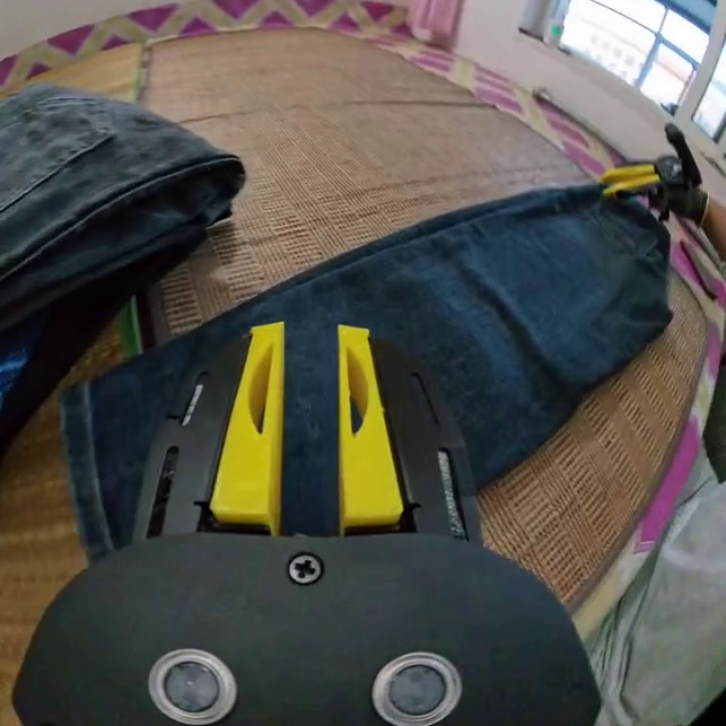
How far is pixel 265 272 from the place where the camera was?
0.292m

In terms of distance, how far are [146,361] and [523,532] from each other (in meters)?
0.324

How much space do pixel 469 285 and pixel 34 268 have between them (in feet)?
1.196

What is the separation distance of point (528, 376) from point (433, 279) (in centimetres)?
13.0

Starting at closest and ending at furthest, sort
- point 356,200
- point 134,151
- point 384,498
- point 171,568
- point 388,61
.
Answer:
point 171,568 → point 384,498 → point 134,151 → point 356,200 → point 388,61

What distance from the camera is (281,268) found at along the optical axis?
0.978ft

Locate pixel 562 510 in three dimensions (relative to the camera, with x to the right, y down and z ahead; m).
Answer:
(0.180, 0.133, 0.242)

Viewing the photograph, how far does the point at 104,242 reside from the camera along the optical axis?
157 millimetres

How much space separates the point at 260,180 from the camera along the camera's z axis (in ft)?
1.185

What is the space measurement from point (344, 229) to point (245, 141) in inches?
10.27

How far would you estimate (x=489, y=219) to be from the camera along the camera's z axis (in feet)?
1.243

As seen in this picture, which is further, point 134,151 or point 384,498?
point 134,151

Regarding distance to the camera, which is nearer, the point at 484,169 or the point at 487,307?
the point at 487,307

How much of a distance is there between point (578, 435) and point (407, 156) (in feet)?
1.555

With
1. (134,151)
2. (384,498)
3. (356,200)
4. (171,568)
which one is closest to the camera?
(171,568)

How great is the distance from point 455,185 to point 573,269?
21.8 cm

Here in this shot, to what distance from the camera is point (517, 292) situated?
32.6 centimetres

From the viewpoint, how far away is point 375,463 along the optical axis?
7.7cm

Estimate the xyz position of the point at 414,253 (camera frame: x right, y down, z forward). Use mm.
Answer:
(56, -112, 317)

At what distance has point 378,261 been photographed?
300mm

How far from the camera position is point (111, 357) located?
200 millimetres

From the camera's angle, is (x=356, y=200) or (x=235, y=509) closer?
(x=235, y=509)

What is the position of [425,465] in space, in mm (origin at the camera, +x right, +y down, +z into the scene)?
(16, 25, 77)
